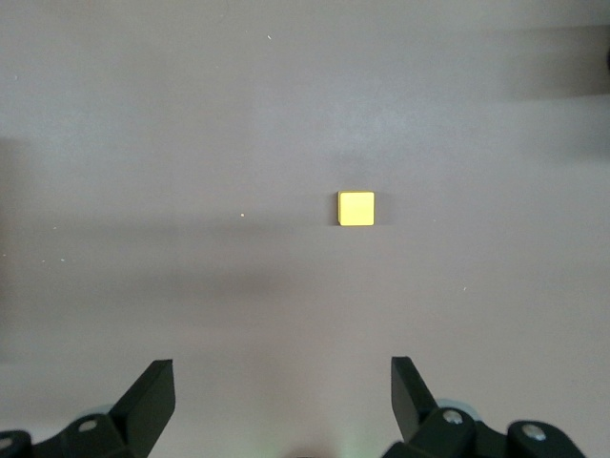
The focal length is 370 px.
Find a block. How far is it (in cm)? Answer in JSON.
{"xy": [356, 204], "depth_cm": 54.7}
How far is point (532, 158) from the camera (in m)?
0.58
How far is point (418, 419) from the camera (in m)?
0.12
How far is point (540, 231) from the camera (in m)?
0.60
